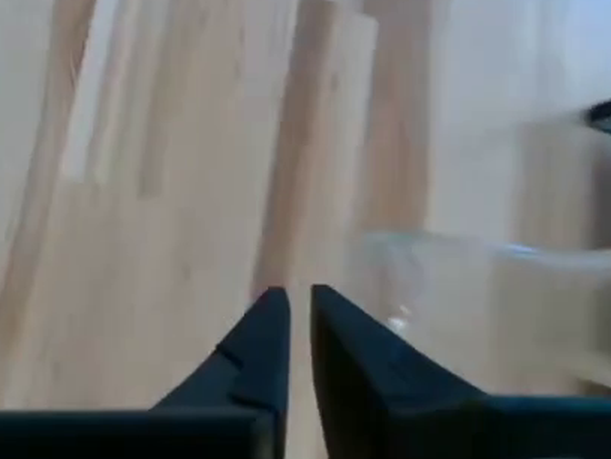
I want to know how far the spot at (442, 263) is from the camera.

260 mm

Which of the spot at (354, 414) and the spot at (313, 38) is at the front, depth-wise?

the spot at (354, 414)

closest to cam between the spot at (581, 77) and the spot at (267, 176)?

the spot at (267, 176)

